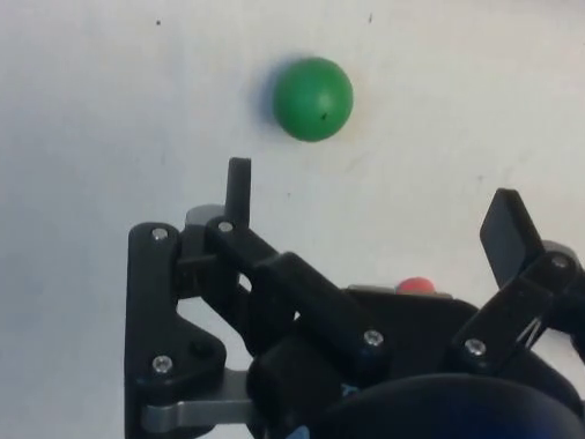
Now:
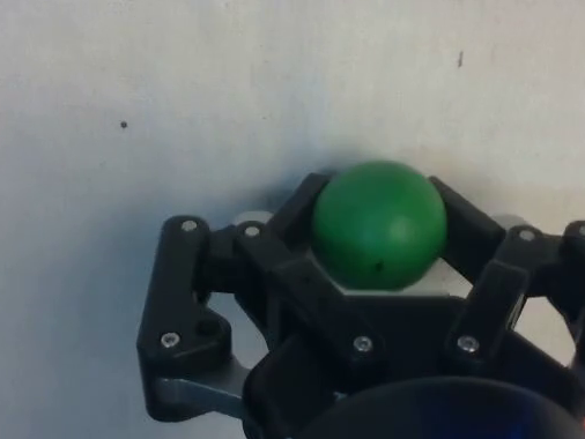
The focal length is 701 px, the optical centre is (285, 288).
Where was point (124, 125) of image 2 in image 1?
[158, 24]
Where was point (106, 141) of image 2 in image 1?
[145, 33]
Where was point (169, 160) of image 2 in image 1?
[182, 52]
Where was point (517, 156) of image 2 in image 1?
[400, 89]
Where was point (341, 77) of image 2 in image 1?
[298, 17]
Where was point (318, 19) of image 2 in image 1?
out of view
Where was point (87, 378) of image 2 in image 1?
[96, 207]
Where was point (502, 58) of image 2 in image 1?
[396, 22]
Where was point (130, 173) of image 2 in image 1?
[155, 58]
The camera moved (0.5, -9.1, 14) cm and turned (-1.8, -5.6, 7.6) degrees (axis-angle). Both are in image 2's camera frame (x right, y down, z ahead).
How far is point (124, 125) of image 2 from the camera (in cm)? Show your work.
Match in image 1: (158, 24)
Lens distortion: small
Corrected for the turn = (158, 24) rotated by (1.8, 5.6, -7.6) degrees = (192, 17)
Parallax in y = 17 - 125 = -108 px
Pixels from centre = 17 - 288 = -271 px
Depth = (focal length * move down - pixels from centre * move ahead) / parallax = (701 * (-9.1) - (-271) * 14) / (-108) = (-6379.1 - (-3794)) / (-108) = -2585.1 / (-108) = 23.9 cm
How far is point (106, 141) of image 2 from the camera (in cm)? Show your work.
Match in image 1: (145, 33)
Lens distortion: small
Corrected for the turn = (145, 33) rotated by (1.8, 5.6, -7.6) degrees = (180, 29)
Parallax in y = 29 - 141 = -112 px
Pixels from centre = 29 - 288 = -259 px
Depth = (focal length * move down - pixels from centre * move ahead) / parallax = (701 * (-9.1) - (-259) * 14) / (-112) = (-6379.1 - (-3626)) / (-112) = -2753.1 / (-112) = 24.6 cm
